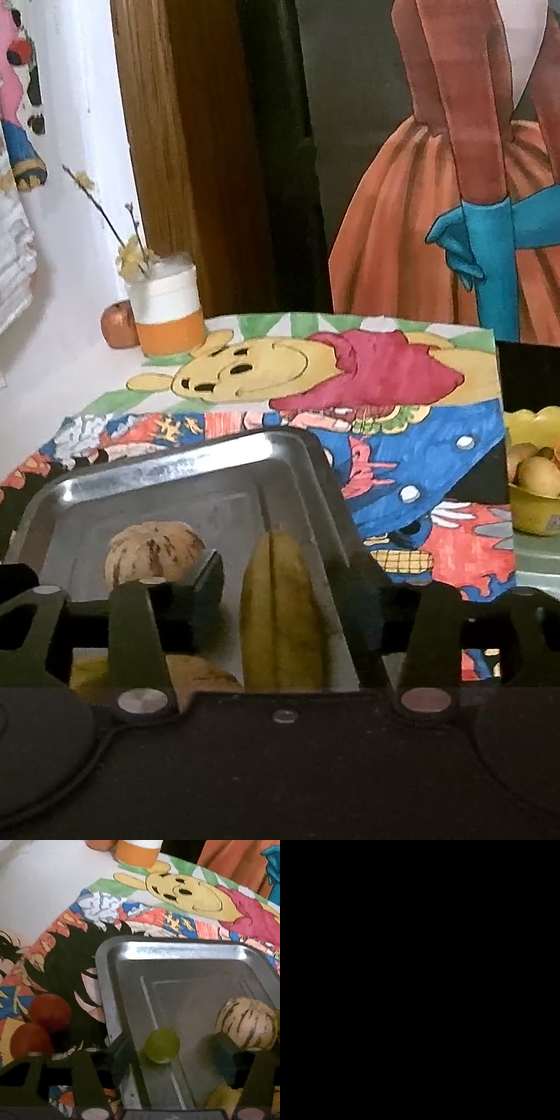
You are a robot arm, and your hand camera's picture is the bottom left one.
Input: Jaw opening for the small green fruit at (162, 1045)?
A. 2.6 cm
B. 4.6 cm
Output: A.
Input: Between the orange-and-white jar at (144, 840) and the striped round melon at (246, 1023), how far is it?
A. 36.6 cm
B. 16.9 cm
C. 24.9 cm
Output: A.
